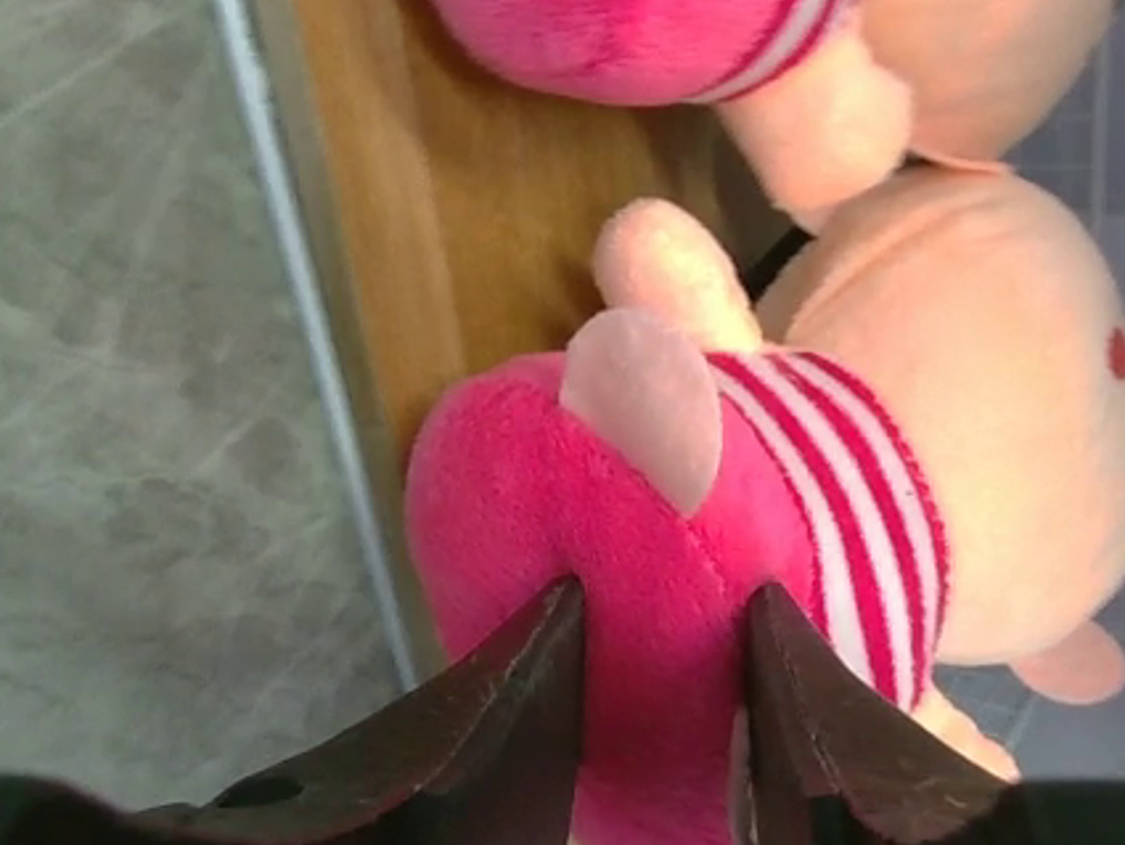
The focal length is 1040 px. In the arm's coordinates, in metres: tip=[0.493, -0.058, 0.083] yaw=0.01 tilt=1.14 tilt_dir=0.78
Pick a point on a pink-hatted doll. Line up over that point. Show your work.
Pink-hatted doll: at (813, 467)
Where the gripper would land: (345, 537)
Offset right in the image ≈ 0.017 m
Offset up in the image ≈ 0.019 m
Image right, in the arm's axes = (cos(yaw), sin(yaw)) = (cos(0.01), sin(0.01)) = (1.000, 0.010)
Image up, in the arm's axes = (-sin(yaw), cos(yaw)) = (-0.010, 1.000)
Move = offset right · image right + offset up · image up = 0.017 · (1.000, 0.010) + 0.019 · (-0.010, 1.000) = (0.017, 0.019) m
Target = tip + move = (0.493, -0.058) + (0.017, 0.019) = (0.510, -0.039) m
Length of the move = √(0.017² + 0.019²) = 0.025 m
Lined up before moving (within 0.02 m)? 0.025 ≥ 0.02, so no
